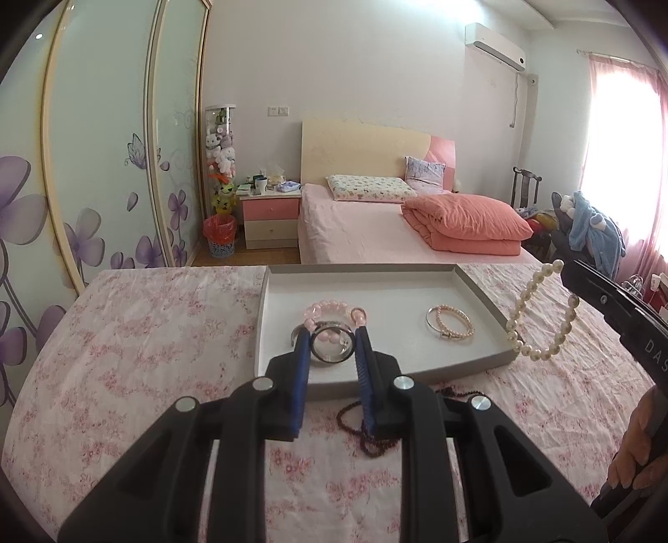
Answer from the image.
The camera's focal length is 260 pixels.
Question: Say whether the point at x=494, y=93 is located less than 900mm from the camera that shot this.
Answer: No

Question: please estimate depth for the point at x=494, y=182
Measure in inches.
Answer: 96.9in

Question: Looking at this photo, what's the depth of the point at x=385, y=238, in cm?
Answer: 131.8cm

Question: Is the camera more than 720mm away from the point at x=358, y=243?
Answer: Yes

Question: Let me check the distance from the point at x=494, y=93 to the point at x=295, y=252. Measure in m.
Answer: 2.757m

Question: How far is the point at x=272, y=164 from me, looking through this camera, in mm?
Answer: 2025mm

